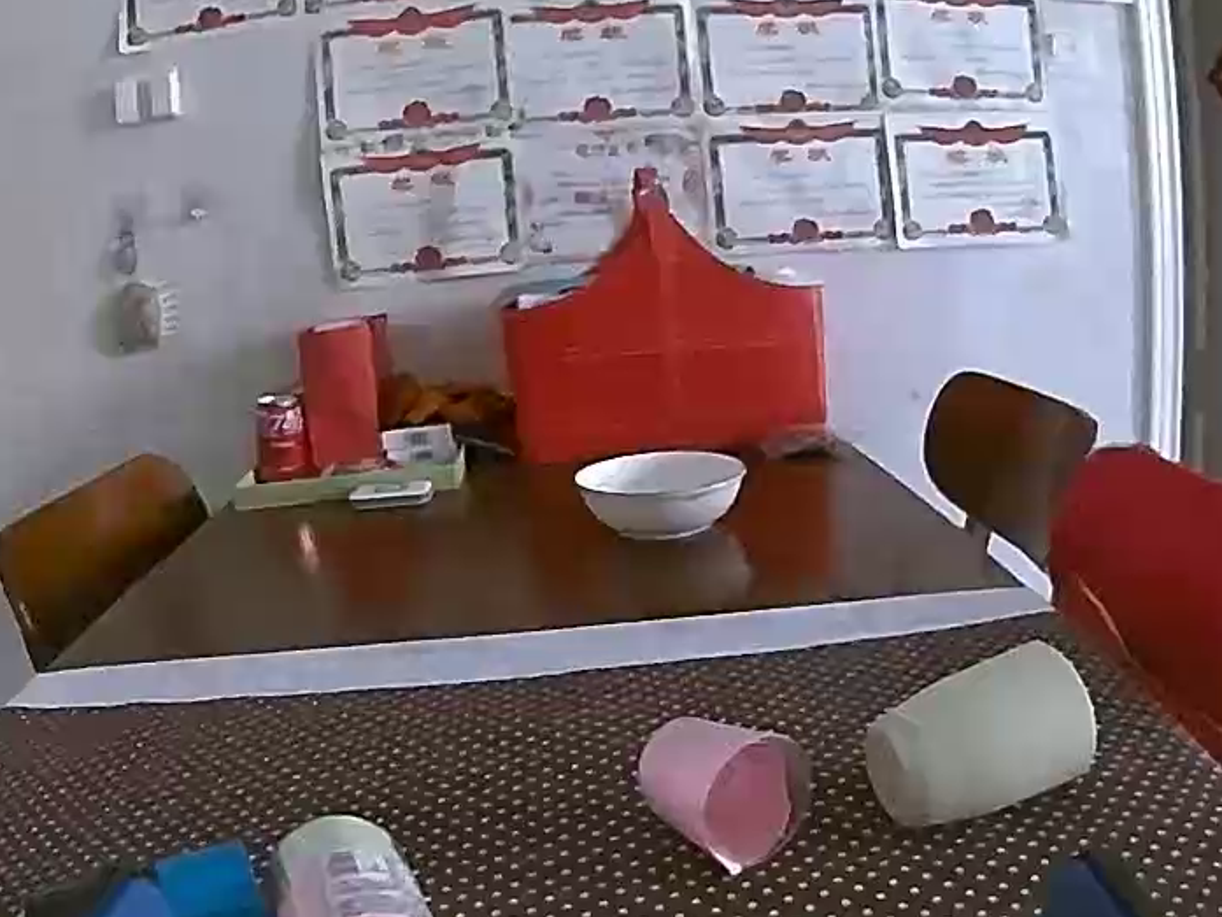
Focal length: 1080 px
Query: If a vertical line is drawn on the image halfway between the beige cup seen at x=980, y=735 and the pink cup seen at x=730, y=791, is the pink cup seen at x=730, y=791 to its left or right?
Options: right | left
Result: left
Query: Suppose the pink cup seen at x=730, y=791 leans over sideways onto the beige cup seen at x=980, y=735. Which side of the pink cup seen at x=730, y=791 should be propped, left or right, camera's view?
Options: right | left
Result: right
